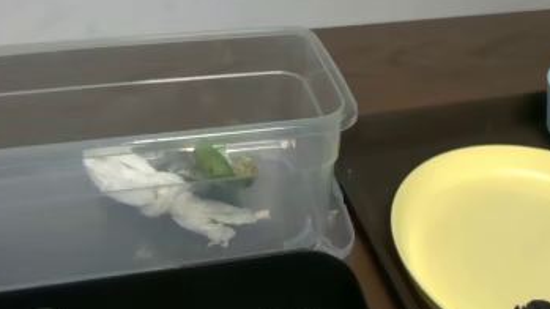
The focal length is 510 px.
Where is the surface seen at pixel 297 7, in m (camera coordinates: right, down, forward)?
(0.026, -0.173, 0.598)

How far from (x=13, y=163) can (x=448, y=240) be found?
252mm

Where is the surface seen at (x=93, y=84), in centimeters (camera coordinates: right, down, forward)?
(-12.5, -4.9, 35.7)

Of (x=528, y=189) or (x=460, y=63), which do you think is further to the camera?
(x=460, y=63)

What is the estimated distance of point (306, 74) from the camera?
342mm

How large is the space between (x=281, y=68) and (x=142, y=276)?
179mm

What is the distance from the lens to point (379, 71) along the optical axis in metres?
0.524

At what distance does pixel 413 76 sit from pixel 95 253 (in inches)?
14.14

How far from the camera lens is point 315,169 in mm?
280

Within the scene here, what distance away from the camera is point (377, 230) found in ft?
1.086

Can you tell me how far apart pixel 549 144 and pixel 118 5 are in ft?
1.468

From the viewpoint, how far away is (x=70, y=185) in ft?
0.839

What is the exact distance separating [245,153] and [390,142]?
7.42 inches

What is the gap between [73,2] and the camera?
54.8 centimetres

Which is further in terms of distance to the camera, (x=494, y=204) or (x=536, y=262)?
(x=494, y=204)

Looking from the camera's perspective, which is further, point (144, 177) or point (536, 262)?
point (536, 262)

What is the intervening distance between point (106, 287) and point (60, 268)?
0.048m

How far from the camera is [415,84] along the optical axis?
1.654 feet

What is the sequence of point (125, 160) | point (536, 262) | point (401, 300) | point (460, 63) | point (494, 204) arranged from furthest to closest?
1. point (460, 63)
2. point (494, 204)
3. point (536, 262)
4. point (401, 300)
5. point (125, 160)

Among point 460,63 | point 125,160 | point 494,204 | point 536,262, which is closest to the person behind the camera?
point 125,160

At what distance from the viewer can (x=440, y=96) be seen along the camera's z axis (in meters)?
0.483

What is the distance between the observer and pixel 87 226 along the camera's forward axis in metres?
0.275

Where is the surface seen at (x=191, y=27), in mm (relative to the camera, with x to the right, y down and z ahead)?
(-95, -145, 587)
